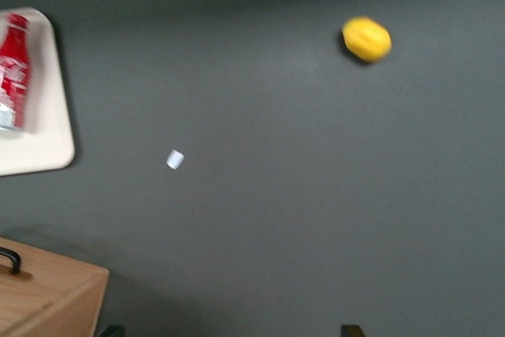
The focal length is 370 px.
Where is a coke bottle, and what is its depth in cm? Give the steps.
Location: (8, 79)
Opposite edges: (3, 129), (17, 14)
Apparent size = sqrt((17 - 3)^2 + (129 - 14)^2) = 116 px
Actual size: about 19.1 cm
Distance from the camera = focal length * actual size / apparent size = 370 * 19.1 / 116 = 60.9 cm
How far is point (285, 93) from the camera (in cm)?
62.2
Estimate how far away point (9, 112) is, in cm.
61.4
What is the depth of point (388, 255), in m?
0.66
